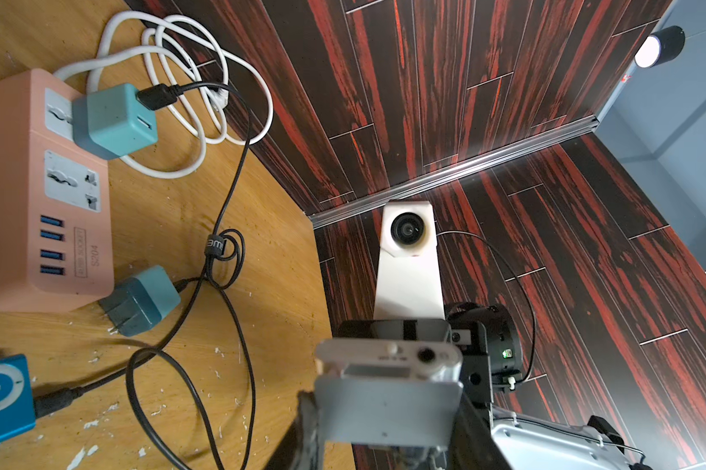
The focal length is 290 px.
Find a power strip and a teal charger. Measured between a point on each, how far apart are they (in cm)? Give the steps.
Power strip: at (46, 254), depth ≈ 17.7 cm
Teal charger: at (114, 123), depth ≈ 21.6 cm
Gap across the image ≈ 9.1 cm
Depth gap = 21.6 - 17.7 = 3.9 cm
Total distance = sqrt(gap across the image^2 + depth gap^2) = sqrt(9.1^2 + 3.9^2) = 9.9 cm
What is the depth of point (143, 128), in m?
0.223
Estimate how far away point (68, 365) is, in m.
0.194
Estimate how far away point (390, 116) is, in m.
0.652
